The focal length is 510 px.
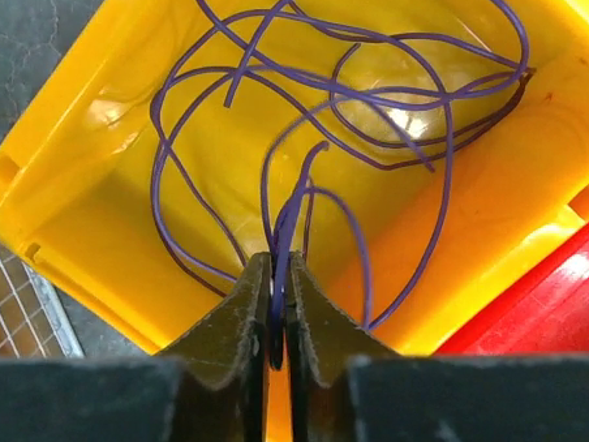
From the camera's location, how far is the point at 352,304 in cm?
17.5

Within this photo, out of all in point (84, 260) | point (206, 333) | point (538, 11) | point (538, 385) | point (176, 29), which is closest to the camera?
point (538, 385)

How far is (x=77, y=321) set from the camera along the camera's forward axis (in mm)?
230

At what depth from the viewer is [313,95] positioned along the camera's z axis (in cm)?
19.0

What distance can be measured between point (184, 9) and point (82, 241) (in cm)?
9.3

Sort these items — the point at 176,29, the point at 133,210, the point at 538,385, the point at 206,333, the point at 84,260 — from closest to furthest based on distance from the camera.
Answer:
1. the point at 538,385
2. the point at 206,333
3. the point at 176,29
4. the point at 84,260
5. the point at 133,210

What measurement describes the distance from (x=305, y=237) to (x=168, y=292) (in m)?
0.06

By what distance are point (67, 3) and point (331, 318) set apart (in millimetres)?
166

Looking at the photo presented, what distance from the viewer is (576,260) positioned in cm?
12.5

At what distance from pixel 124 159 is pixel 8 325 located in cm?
8.5

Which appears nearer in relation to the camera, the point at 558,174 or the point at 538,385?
the point at 538,385

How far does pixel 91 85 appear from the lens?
12.2 cm

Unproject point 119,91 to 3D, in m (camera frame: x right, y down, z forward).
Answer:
(-0.050, -0.036, 0.141)

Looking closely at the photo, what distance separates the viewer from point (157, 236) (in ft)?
0.69

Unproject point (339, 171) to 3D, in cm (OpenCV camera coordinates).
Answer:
(1.7, -1.9, 19.8)

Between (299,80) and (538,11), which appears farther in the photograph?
(299,80)

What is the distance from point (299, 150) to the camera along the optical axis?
0.20 metres

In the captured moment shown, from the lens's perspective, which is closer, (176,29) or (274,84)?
(176,29)

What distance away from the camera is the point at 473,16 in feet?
0.54

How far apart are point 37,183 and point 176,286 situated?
0.240 ft

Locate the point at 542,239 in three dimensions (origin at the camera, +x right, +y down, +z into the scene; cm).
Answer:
(6.0, 0.4, 12.4)

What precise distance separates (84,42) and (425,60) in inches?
4.67

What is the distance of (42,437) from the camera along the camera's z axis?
0.03m
